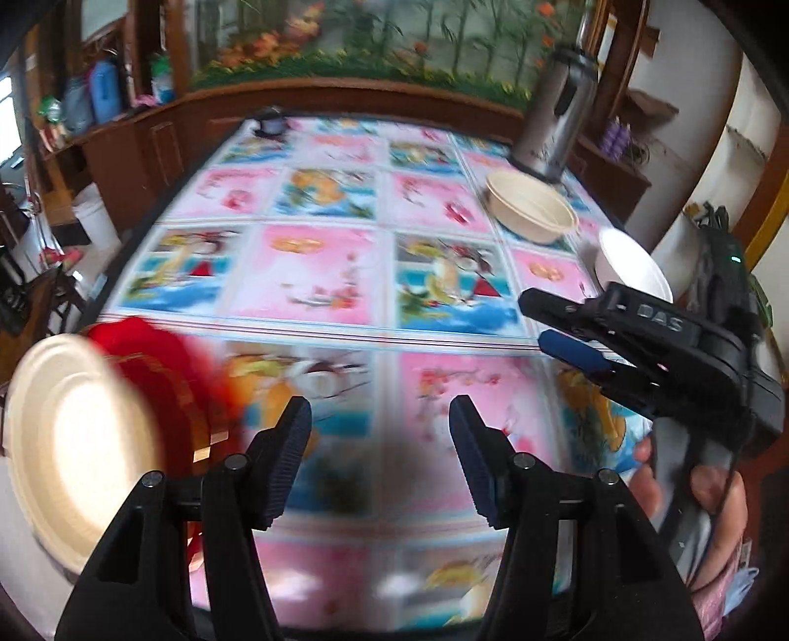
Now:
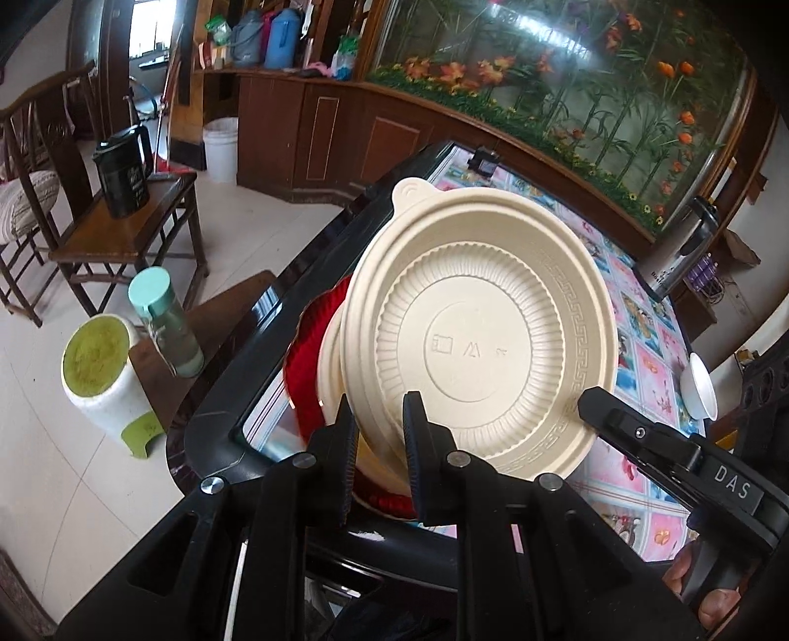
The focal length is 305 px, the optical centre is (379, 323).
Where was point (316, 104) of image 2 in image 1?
[153, 137]
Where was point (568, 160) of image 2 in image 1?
[419, 77]
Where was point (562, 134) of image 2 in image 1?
[404, 55]
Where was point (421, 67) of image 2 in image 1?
[236, 54]
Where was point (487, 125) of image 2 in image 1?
[320, 80]
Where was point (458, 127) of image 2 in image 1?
[289, 95]
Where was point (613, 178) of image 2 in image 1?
[478, 77]
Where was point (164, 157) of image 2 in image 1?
[54, 247]
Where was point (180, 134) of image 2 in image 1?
[58, 219]
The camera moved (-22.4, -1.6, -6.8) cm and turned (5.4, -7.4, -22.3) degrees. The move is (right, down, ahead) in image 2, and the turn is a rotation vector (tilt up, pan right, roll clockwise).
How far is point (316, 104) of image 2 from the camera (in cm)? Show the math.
Match in image 1: (153, 137)
Lens distortion: too large to triangulate
Depth: about 114.4 cm
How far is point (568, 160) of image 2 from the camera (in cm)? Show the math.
Match in image 1: (419, 77)
Lens distortion: too large to triangulate
Depth: about 105.4 cm
